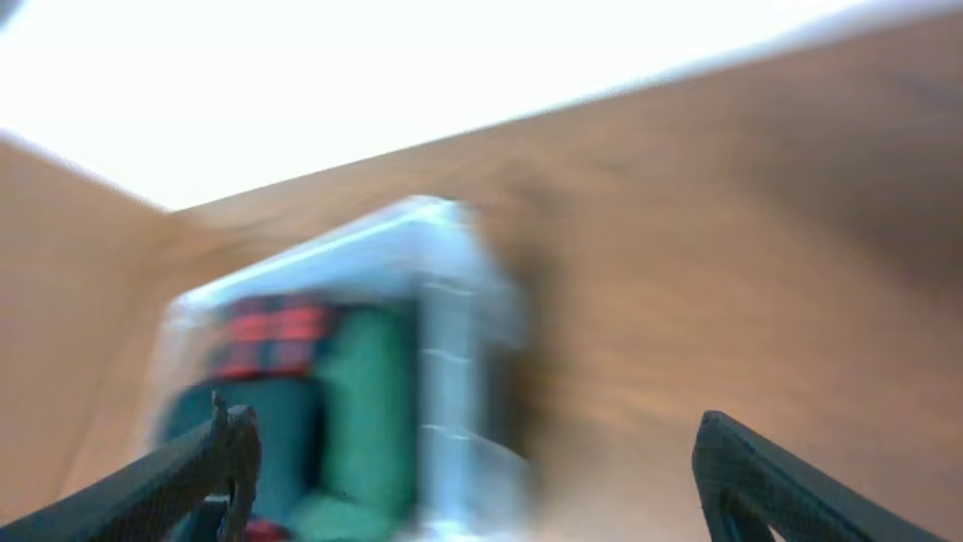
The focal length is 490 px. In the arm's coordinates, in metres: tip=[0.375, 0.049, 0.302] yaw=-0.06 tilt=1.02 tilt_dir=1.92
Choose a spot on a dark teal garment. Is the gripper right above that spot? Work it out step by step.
Dark teal garment: at (282, 398)
Where the gripper would land: (726, 499)
Error right in the image ~ -0.309 m
Error up in the image ~ 0.076 m
Image right, in the arm's axes = (cos(yaw), sin(yaw)) = (cos(-0.06), sin(-0.06)) = (0.998, -0.060)
Image up, in the arm's axes = (-sin(yaw), cos(yaw)) = (0.060, 0.998)
Move = error right * image right + error up * image up = -0.309 * (0.998, -0.060) + 0.076 * (0.060, 0.998) = (-0.304, 0.094) m
Target = tip + move = (0.375, 0.049) + (-0.304, 0.094) = (0.071, 0.143) m
Length of the move = sqrt((-0.304)**2 + 0.094**2) = 0.318 m
Lined up (within 0.02 m)? 0.318 >= 0.02, so no
